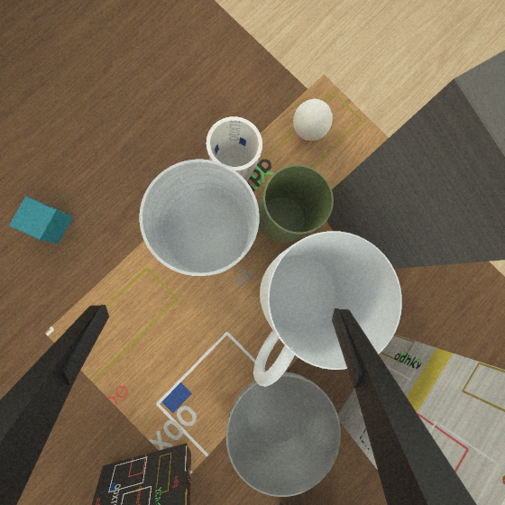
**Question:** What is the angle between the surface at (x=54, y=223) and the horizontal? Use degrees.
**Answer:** 89

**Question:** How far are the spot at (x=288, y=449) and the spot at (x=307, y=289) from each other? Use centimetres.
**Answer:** 16.6

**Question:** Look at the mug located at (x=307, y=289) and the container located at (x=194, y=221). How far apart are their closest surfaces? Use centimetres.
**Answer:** 2.3

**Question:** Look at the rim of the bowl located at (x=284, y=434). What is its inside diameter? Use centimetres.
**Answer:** 10.2

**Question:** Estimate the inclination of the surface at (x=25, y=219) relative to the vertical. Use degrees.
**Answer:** 90

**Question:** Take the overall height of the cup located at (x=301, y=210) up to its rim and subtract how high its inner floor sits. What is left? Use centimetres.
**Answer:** 8.4

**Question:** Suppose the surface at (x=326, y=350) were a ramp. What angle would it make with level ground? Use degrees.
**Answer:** 88

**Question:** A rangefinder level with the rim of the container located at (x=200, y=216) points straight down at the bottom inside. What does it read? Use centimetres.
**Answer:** 7.8

